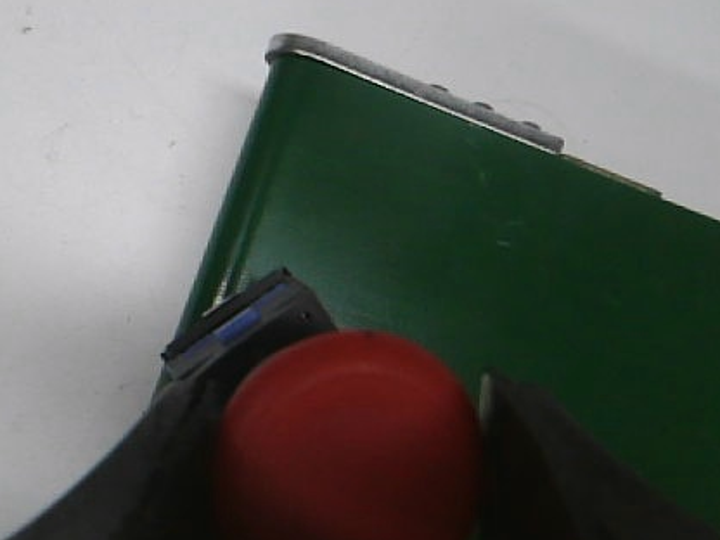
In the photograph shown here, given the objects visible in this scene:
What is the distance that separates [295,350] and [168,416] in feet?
0.064

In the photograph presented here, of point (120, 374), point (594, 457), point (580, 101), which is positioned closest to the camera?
point (594, 457)

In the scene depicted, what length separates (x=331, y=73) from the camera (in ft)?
0.699

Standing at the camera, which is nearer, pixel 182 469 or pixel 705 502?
pixel 182 469

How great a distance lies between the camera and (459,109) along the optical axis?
22.1 cm

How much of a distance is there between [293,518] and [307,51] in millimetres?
134

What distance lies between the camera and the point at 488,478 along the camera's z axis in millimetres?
120

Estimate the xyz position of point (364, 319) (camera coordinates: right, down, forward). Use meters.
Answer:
(0.001, 0.012, 0.212)

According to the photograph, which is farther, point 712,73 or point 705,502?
point 712,73

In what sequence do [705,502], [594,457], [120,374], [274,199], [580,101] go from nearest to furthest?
1. [594,457]
2. [274,199]
3. [705,502]
4. [120,374]
5. [580,101]

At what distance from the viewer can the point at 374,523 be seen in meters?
0.113

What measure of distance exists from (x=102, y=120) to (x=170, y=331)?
2.76 inches

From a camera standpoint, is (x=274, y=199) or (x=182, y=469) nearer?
(x=182, y=469)

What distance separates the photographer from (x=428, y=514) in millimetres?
114

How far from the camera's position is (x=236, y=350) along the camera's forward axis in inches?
5.47

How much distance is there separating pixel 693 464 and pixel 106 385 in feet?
0.560

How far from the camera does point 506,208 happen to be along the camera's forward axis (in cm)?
22.3

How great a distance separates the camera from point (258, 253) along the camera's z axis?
20.6 cm

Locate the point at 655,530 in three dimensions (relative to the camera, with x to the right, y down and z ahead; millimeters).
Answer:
(28, 25, 82)

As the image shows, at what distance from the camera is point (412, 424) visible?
0.373ft

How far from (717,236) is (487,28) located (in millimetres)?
113

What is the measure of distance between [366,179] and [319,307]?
0.076 m

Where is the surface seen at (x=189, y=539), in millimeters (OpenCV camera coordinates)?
(-20, 32, 102)
